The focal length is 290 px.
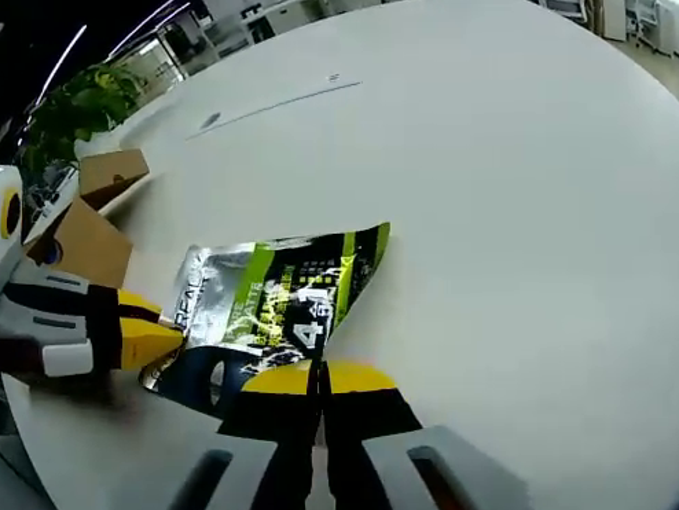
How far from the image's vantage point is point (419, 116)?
0.742 feet

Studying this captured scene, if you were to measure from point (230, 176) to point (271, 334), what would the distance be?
0.183 m

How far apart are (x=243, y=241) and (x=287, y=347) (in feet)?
0.317

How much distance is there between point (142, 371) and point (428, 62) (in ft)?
1.401

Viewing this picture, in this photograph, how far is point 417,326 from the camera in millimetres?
135

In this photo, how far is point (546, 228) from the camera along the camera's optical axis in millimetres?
136

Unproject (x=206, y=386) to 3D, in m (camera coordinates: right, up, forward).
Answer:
(-0.076, -0.080, 0.146)

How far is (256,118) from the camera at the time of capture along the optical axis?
13.05 inches

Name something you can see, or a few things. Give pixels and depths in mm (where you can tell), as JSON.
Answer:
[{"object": "pouch", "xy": [276, 301], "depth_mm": 164}, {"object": "green plant", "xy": [77, 116]}]

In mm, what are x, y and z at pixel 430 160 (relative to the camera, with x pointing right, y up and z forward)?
(66, 67, 193)

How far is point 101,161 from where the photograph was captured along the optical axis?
0.232 meters

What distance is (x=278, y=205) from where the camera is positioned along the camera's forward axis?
0.715 ft

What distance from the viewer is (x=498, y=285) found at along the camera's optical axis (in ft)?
0.431

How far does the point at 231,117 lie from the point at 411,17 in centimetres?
42.7

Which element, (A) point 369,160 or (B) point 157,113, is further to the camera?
(B) point 157,113

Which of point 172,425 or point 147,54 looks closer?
point 172,425

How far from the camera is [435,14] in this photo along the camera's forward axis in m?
0.412

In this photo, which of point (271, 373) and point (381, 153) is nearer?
point (271, 373)
